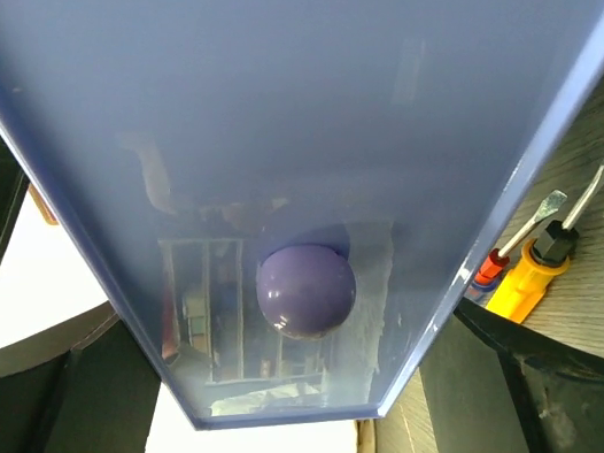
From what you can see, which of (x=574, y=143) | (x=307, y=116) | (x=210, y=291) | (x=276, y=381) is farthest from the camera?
(x=574, y=143)

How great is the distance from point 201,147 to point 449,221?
44mm

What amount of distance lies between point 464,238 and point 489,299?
19.4 cm

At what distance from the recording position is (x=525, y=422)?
0.227 ft

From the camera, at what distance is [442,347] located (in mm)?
109

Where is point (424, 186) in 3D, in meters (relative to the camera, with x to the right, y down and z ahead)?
(0.020, -0.006, 0.072)

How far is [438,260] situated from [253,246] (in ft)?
0.118

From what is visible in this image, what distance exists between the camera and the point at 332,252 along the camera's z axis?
81 millimetres

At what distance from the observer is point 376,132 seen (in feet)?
0.210

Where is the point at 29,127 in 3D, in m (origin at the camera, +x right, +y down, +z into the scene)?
(-0.037, -0.013, 0.060)

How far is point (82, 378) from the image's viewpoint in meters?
0.081

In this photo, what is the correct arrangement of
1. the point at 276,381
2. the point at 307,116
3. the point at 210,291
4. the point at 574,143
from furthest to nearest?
the point at 574,143, the point at 276,381, the point at 210,291, the point at 307,116

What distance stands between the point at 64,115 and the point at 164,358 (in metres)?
0.073

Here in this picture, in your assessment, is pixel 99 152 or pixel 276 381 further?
pixel 276 381

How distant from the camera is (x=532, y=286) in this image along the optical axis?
0.204 meters

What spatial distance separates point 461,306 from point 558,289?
0.405ft

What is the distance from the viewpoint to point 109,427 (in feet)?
0.302

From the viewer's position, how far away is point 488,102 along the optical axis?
0.061 metres

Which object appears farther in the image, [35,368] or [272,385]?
[272,385]

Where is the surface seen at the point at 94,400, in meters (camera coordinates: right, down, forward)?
(-0.040, 0.033, 0.085)

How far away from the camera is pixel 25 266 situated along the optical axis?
0.787 m

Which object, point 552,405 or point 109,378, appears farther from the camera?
point 109,378
